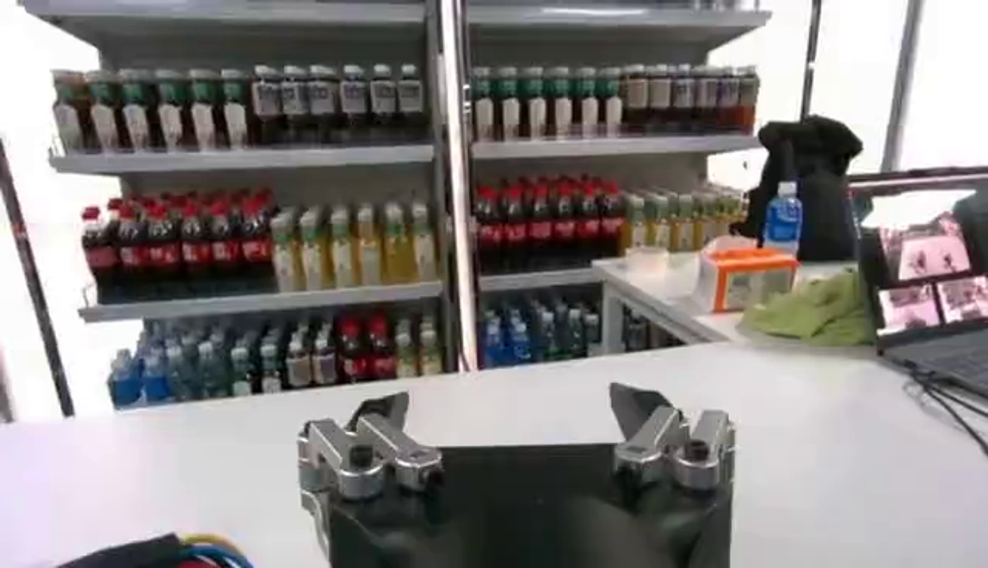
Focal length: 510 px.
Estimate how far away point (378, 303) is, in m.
1.540
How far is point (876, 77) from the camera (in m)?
2.192
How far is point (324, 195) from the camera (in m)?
1.603
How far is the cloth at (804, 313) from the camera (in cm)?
77.3
